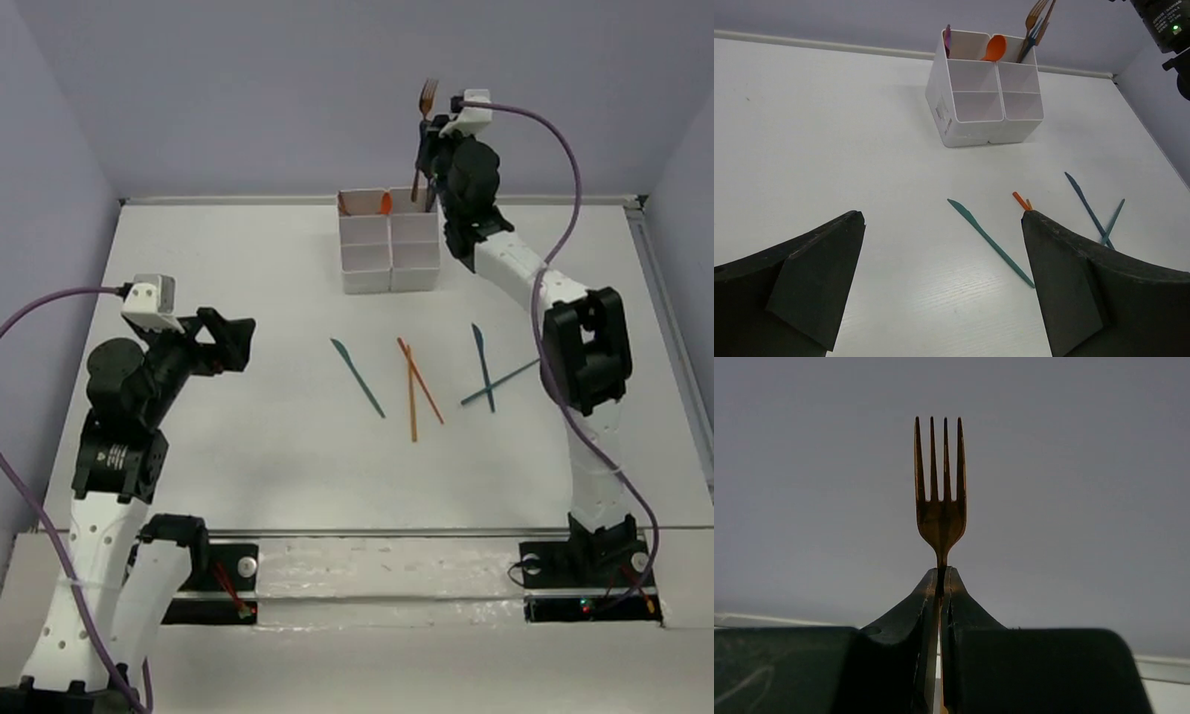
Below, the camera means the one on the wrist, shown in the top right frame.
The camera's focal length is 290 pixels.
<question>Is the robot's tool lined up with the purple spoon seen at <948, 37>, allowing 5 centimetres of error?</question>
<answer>No</answer>
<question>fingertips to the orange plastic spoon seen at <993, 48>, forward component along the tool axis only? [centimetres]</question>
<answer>41.1 centimetres</answer>
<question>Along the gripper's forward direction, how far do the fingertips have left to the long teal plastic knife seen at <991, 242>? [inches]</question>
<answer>5.2 inches</answer>
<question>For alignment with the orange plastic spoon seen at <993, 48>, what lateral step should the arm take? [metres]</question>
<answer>0.076 metres to the right</answer>
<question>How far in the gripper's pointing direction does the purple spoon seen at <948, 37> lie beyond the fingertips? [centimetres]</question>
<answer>40.5 centimetres</answer>
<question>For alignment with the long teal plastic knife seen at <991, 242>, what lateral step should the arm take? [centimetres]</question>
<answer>6.4 centimetres to the right</answer>
